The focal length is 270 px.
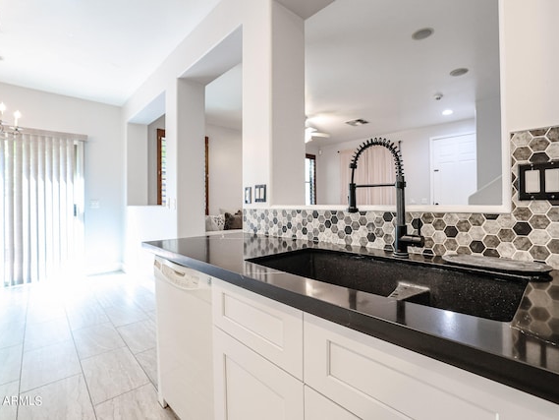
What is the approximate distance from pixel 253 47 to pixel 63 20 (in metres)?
1.96

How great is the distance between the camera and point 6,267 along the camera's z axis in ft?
12.3

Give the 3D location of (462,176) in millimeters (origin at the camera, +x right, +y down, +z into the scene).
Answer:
(3682, -670, 5398)

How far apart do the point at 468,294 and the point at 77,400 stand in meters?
2.11

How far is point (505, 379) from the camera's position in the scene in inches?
14.8

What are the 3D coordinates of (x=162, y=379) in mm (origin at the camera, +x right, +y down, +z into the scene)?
(-647, 940, 1534)

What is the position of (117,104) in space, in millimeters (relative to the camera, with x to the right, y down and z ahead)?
(-2697, -1753, 4624)

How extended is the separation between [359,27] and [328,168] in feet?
17.5

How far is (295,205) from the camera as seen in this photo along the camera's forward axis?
1730mm

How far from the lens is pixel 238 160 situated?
19.6ft

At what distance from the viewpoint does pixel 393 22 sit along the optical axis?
2.43m

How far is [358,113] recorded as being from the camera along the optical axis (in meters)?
4.97

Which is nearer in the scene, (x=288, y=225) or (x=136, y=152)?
(x=288, y=225)

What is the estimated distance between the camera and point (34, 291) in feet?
12.0

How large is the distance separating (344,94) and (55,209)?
4.62 metres

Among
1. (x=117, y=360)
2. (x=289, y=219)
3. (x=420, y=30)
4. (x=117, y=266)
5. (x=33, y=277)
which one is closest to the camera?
(x=289, y=219)

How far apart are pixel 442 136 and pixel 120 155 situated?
20.4ft

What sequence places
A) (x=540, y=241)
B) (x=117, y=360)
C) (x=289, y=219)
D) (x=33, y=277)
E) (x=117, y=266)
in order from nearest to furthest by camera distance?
(x=540, y=241) → (x=289, y=219) → (x=117, y=360) → (x=33, y=277) → (x=117, y=266)

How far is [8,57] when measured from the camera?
3100 millimetres

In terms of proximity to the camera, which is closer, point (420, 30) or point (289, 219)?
point (289, 219)

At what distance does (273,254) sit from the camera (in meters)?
1.15

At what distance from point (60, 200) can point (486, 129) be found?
6459 mm

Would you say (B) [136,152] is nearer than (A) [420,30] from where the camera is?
No
